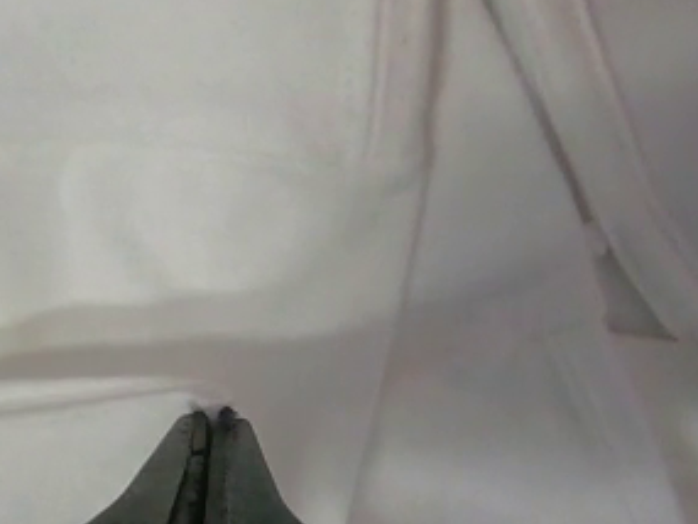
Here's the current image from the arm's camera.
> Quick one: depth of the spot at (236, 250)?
~166 mm.
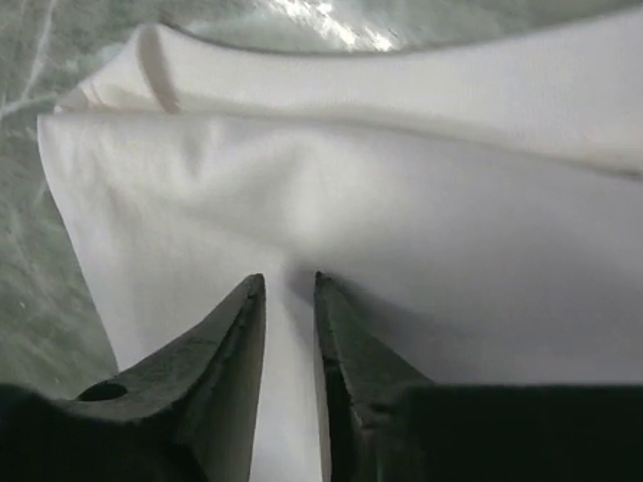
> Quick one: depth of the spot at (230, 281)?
~164 mm.
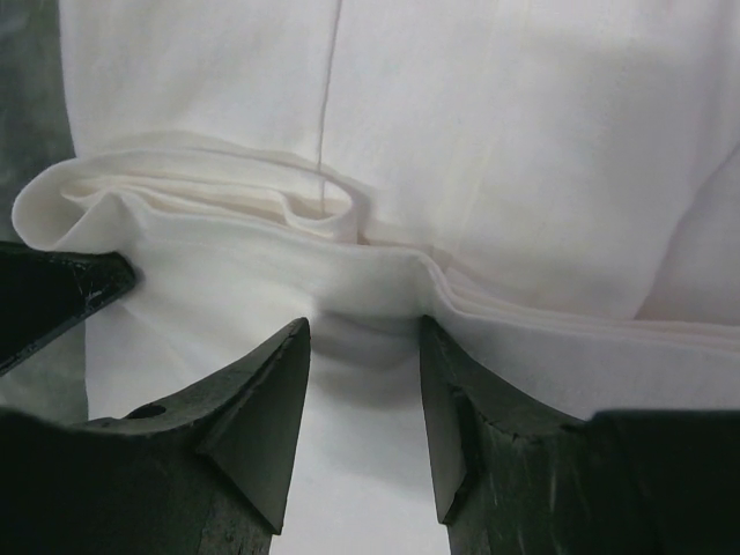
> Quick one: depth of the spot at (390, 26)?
~120 mm.
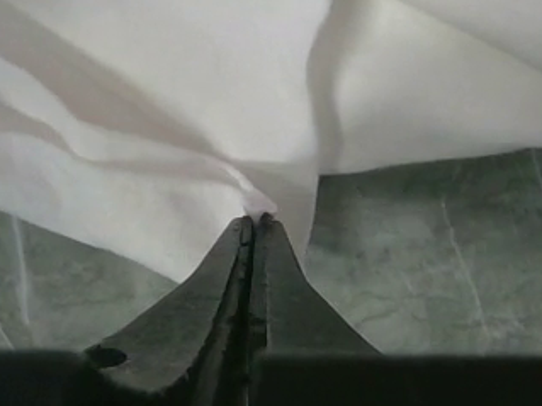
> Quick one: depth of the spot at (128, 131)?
~160 mm.
